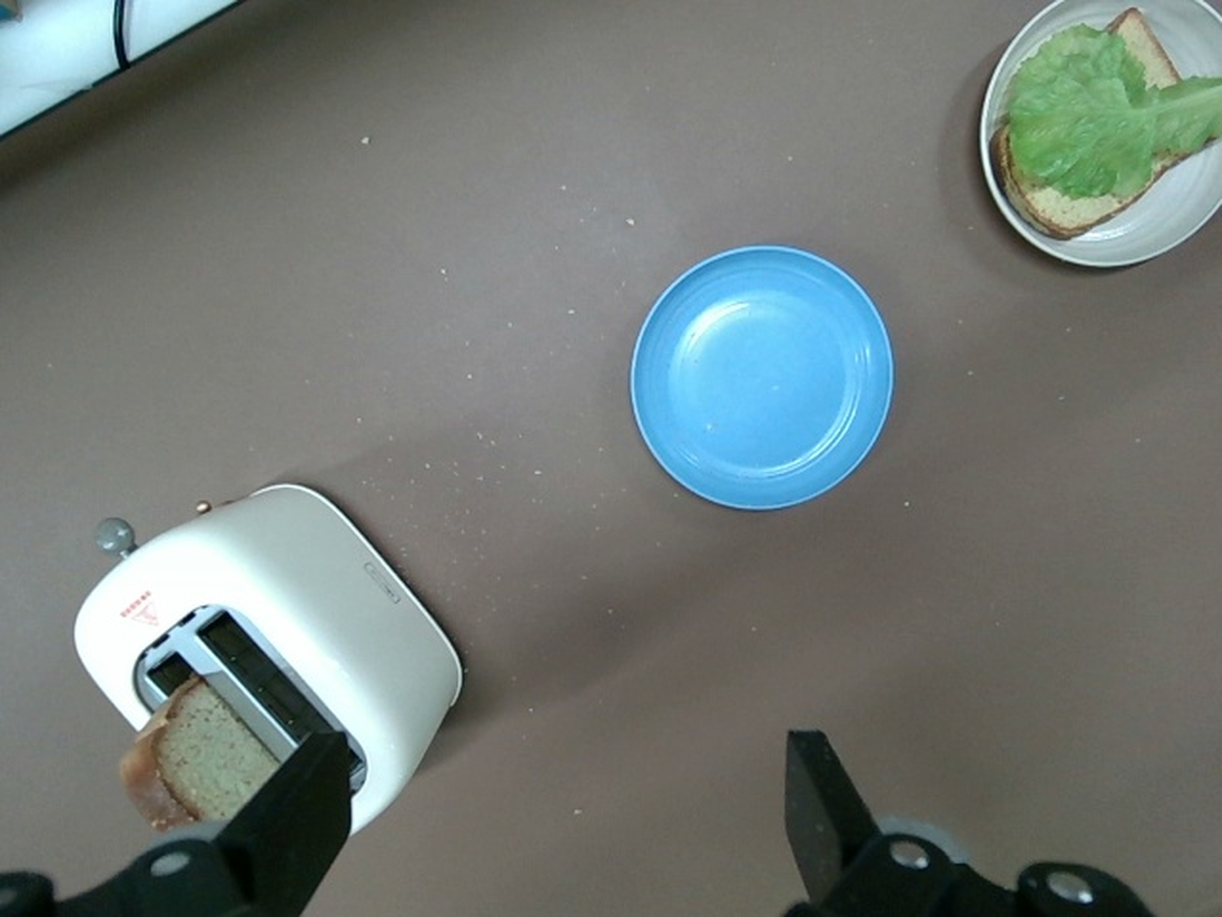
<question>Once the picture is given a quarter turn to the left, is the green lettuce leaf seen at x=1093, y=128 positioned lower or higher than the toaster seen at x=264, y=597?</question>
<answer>higher</answer>
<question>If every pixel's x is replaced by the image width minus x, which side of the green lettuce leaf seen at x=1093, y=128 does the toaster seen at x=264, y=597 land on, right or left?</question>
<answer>right</answer>
